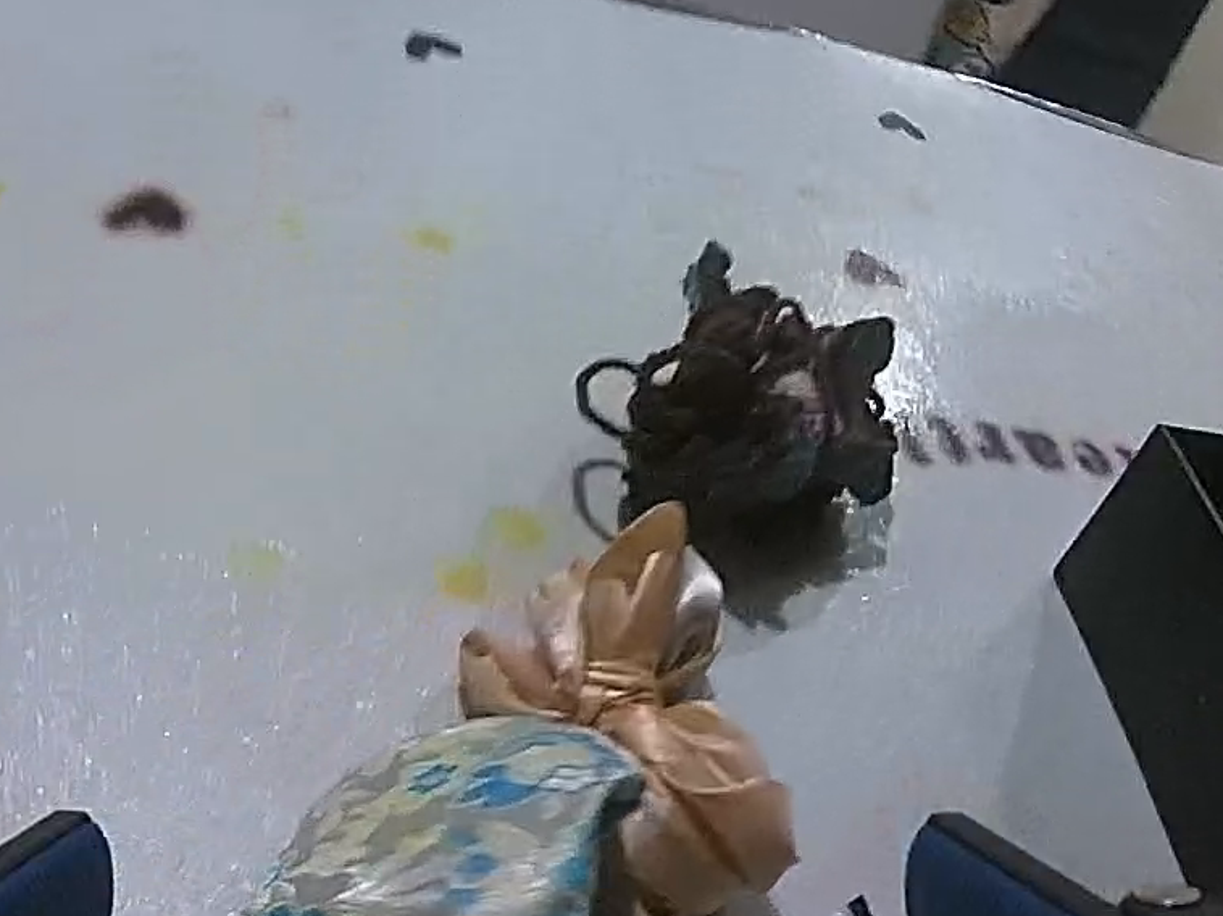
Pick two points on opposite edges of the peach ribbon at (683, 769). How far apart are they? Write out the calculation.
True size ≈ 8.7 cm
Opposite edges: (552, 578), (765, 889)
Size in the image = √((765 − 552)² + (889 − 578)²) = 377 px
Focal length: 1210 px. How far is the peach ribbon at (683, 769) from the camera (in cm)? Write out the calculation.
Distance = focal length × true size ÷ size in the image = 1210 × 8.7 ÷ 377 = 27.9 cm
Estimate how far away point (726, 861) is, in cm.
25.2
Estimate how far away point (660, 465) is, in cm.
33.0
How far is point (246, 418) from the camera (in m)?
0.341
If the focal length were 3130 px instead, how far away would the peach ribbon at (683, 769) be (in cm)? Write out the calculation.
Distance = focal length × true size ÷ size in the image = 3130 × 8.7 ÷ 377 = 72.2 cm
